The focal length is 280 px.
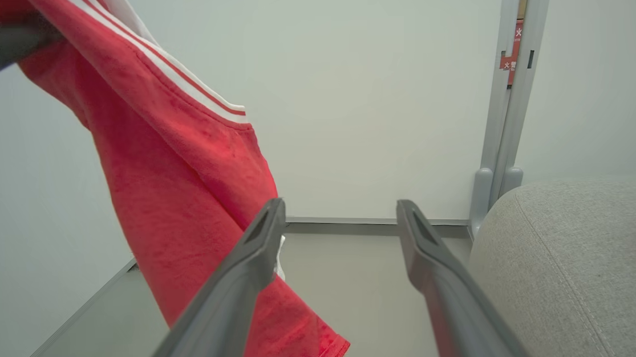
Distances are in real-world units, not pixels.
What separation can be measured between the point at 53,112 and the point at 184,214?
66.6 centimetres

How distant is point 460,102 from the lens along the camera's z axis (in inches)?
23.92

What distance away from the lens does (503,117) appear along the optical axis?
0.606 meters

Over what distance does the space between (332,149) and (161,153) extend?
1.891ft

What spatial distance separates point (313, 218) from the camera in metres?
0.852

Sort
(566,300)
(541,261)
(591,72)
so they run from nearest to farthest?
1. (566,300)
2. (541,261)
3. (591,72)

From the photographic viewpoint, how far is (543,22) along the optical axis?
0.506 m

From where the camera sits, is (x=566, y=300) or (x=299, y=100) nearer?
(x=566, y=300)

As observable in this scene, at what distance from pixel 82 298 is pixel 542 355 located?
0.876 m

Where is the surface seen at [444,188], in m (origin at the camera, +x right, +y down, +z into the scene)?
(0.328, 0.026, 0.709)

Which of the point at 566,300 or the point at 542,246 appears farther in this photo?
the point at 542,246

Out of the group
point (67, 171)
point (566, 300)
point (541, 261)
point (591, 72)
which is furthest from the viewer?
point (67, 171)

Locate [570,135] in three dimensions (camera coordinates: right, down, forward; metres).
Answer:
(0.559, -0.097, 0.581)

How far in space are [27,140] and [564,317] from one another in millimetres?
899

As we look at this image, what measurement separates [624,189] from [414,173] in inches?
16.16

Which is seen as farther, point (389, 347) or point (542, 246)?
point (389, 347)

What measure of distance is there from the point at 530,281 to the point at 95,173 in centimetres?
88.5

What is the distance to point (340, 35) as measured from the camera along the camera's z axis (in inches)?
23.74

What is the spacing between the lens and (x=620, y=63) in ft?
1.632

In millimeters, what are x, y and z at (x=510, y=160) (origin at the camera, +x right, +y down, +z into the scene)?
(459, -42, 638)

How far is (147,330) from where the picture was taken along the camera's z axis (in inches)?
26.62

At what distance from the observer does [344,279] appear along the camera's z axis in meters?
0.716

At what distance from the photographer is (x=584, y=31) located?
19.39 inches
